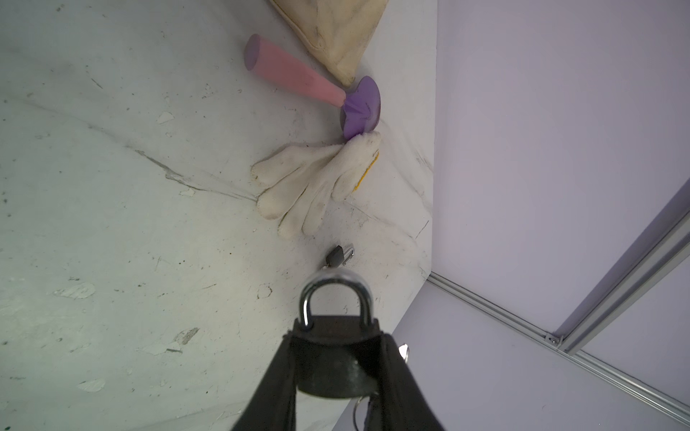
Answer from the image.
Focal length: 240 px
open gripper how much for the padlock at (336, 343)? about 3.1 centimetres
Distance between the padlock at (336, 343) and the white glove at (305, 174) please about 21.3 centimetres
which is deeper the white glove at (305, 174) or the padlock at (336, 343) the white glove
